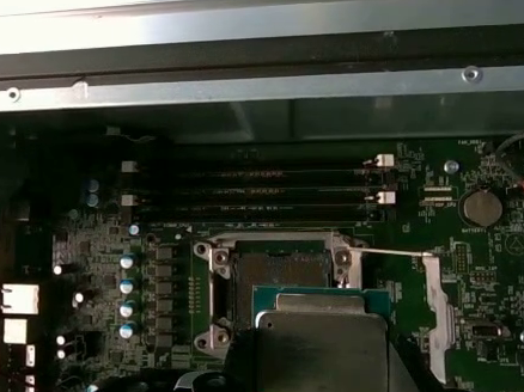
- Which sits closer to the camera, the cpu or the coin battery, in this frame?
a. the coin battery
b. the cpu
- b.
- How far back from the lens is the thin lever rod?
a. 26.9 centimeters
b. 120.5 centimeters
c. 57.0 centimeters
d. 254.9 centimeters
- a.
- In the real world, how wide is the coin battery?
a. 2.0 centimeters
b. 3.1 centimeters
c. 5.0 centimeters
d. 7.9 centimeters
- a.
